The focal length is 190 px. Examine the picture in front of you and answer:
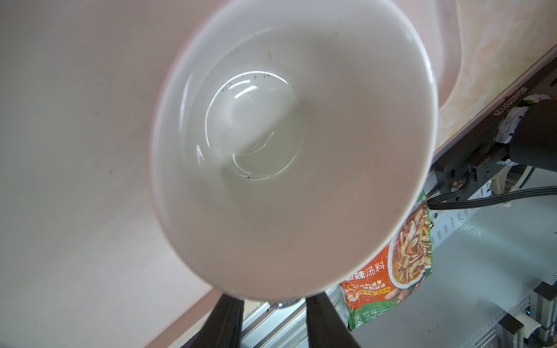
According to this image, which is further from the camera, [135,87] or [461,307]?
[461,307]

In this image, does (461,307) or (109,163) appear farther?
(461,307)

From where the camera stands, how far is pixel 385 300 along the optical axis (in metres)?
0.217

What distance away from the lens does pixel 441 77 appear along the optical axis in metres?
0.164

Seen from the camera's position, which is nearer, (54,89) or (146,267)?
(54,89)

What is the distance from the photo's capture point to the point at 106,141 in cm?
11.0

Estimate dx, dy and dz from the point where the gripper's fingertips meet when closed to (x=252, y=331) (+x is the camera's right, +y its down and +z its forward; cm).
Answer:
(-2.2, 10.5, 10.8)

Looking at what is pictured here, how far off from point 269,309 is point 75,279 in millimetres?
158

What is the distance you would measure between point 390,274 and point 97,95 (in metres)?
0.275

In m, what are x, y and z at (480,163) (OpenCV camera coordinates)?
(0.215, -0.007, 0.202)

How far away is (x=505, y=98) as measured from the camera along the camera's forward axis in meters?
0.204

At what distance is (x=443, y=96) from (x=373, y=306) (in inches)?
8.44

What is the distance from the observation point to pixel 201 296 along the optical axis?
16.4 centimetres

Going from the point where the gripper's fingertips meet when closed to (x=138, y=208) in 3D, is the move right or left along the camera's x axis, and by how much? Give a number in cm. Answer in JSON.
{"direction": "left", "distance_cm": 8.8}

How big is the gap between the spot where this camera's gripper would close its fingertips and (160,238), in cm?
9.1

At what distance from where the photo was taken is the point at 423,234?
0.220 metres

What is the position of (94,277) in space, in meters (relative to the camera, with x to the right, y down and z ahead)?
(-0.122, 0.068, 0.132)

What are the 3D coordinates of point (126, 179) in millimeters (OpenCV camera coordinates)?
(-91, 5, 119)

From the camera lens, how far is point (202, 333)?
60mm

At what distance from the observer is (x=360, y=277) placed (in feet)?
0.643

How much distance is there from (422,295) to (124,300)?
14.46 inches

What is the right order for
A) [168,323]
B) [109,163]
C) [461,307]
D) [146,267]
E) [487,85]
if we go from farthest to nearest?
[461,307]
[487,85]
[168,323]
[146,267]
[109,163]

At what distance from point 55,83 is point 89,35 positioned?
28 mm

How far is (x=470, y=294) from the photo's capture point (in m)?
0.337

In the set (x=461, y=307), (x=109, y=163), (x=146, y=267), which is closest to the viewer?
(x=109, y=163)

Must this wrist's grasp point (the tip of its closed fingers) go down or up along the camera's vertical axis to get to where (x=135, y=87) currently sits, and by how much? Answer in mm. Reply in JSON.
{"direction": "up", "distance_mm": 93}

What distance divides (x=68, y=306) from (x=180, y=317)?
0.244ft
